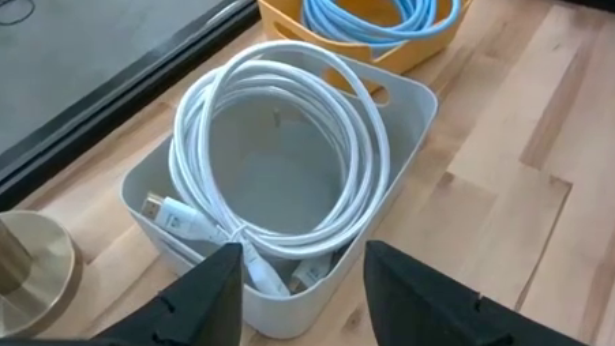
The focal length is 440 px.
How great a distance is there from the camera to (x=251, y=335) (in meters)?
0.291

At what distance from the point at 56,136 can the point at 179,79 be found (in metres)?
0.139

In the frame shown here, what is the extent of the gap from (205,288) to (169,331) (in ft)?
0.053

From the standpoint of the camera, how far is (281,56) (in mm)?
314

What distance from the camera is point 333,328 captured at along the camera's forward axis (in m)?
0.296

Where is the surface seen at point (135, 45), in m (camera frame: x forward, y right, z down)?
(2.058, -0.829, -0.614)

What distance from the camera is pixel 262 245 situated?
267 millimetres

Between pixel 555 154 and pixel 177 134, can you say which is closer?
pixel 177 134

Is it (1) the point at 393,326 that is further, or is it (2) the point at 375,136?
(2) the point at 375,136

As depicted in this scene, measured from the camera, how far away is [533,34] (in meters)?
0.515

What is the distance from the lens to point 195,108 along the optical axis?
28.7 centimetres

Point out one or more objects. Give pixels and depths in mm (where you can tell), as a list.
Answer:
- grey bin (402, 116): 347 mm
- white coil (280, 136): 395 mm
- orange bin (293, 6)

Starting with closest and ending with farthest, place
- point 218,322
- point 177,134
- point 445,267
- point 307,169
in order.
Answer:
point 218,322 < point 177,134 < point 445,267 < point 307,169

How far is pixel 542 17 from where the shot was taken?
537 mm

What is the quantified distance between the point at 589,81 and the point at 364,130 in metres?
0.281

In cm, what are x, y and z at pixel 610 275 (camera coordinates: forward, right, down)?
(32.5, 20.8, 7.2)

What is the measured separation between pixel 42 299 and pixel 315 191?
0.216 m

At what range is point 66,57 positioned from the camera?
1.993 metres
